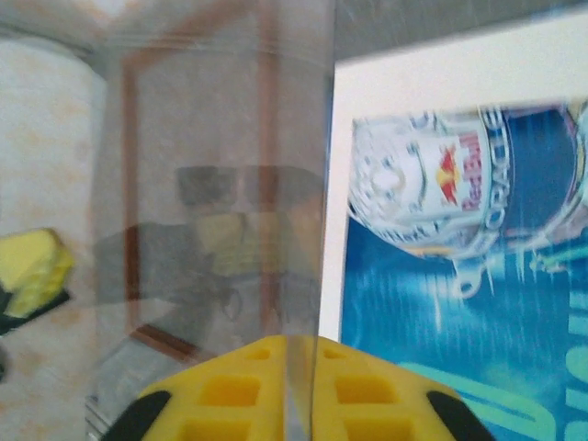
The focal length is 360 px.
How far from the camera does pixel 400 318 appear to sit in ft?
0.91

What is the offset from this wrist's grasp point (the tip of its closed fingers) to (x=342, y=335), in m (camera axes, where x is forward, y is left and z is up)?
(0.222, -0.039, -0.069)

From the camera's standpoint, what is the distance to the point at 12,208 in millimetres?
663

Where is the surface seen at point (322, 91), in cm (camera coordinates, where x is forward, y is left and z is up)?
(32.5, -2.3, 11.4)

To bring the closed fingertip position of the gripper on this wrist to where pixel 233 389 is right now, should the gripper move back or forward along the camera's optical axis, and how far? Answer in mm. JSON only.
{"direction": "back", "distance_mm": 22}

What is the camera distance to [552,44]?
0.690 feet

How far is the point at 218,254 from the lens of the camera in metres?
0.43

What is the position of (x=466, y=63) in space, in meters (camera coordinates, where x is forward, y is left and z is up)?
(0.242, -0.115, 0.104)

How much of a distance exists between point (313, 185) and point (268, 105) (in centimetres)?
10.3

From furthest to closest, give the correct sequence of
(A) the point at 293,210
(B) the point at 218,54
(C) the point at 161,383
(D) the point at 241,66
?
(B) the point at 218,54 → (D) the point at 241,66 → (A) the point at 293,210 → (C) the point at 161,383

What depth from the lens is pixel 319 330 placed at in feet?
1.09

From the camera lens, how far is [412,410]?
5.8 centimetres

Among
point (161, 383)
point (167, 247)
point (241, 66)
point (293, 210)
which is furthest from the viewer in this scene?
point (167, 247)

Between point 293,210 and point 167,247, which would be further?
point 167,247

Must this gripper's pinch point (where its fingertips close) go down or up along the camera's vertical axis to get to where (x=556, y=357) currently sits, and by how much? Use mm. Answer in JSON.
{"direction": "down", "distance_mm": 49}

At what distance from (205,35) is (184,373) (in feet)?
1.51

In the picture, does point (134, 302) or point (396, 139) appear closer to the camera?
point (396, 139)

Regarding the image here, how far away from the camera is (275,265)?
37.0 cm

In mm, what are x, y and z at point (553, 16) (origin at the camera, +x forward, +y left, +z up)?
(210, -151, 119)

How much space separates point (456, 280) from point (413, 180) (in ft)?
0.26

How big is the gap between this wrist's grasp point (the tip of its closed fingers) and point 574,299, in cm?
19.6

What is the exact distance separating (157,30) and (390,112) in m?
0.41

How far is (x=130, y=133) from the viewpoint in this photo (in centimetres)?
58.4

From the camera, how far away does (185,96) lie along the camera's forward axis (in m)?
0.47

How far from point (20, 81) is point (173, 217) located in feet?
1.53

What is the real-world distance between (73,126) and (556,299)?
2.779ft

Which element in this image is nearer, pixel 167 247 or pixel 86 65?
pixel 167 247
